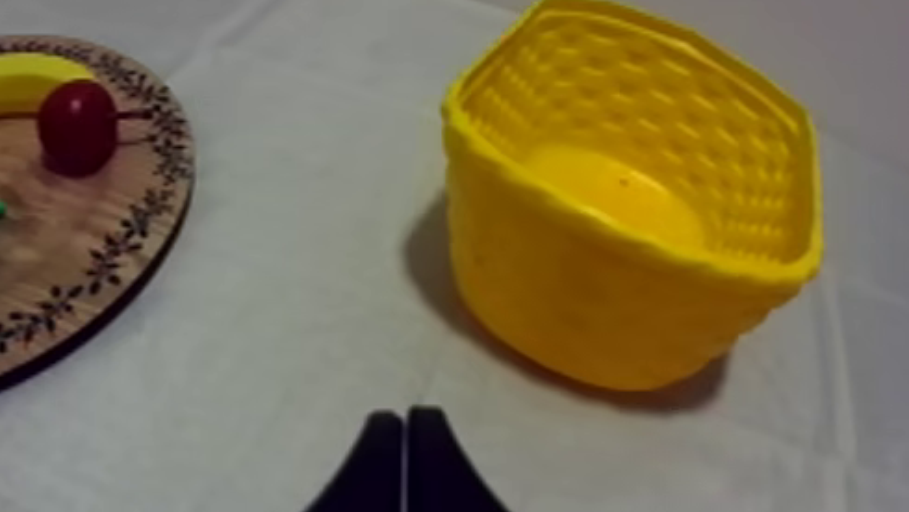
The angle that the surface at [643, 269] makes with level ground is 81 deg.
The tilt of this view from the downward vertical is 47 deg.
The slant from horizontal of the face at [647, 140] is 80 deg.
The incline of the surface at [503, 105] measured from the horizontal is 76 deg.
